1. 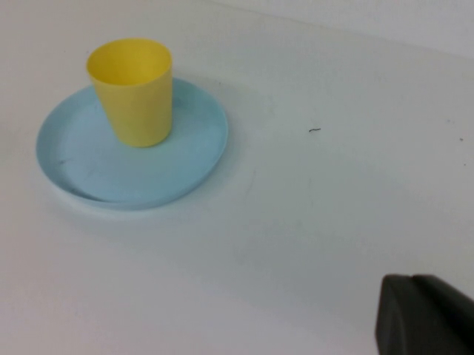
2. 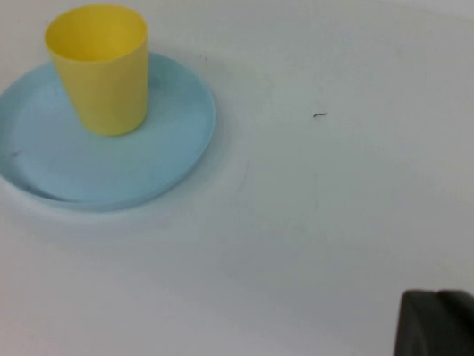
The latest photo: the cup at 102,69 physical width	2.7 inches
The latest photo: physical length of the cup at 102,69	4.0 inches
